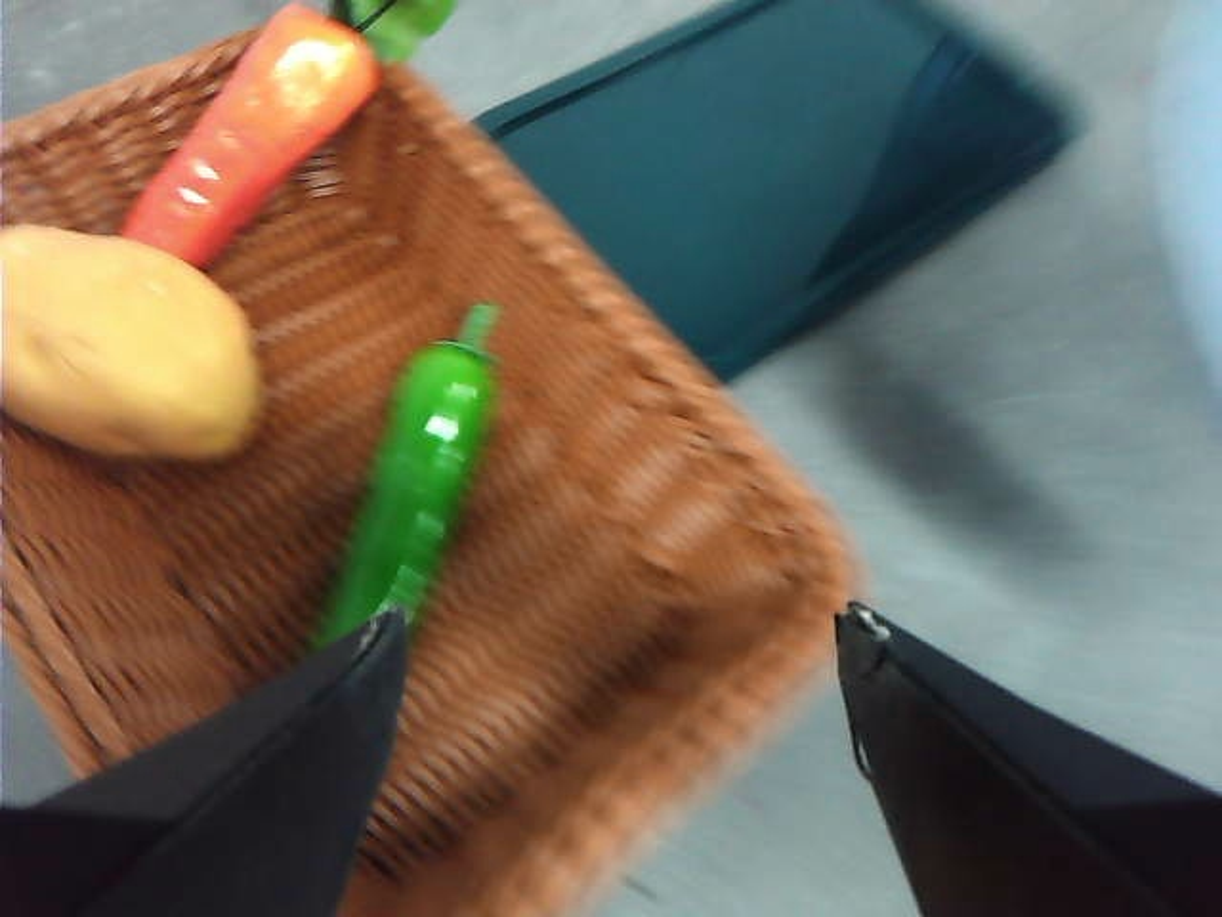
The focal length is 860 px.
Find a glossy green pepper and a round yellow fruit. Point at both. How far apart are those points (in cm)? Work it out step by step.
Glossy green pepper: at (411, 490), depth ≈ 27.3 cm
Round yellow fruit: at (117, 362), depth ≈ 26.0 cm
Difference in the image plane ≈ 9.2 cm
Depth difference = 27.3 - 26.0 = 1.3 cm
Straight-line distance = √(difference in the image plane² + depth difference²) = √(9.2² + 1.3²) = 9.3 cm
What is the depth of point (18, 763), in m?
0.269
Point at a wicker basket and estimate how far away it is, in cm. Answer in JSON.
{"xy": [631, 476], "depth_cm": 29.6}
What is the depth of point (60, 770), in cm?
26.9
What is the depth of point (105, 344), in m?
0.259
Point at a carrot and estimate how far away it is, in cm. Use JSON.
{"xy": [251, 125], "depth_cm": 30.7}
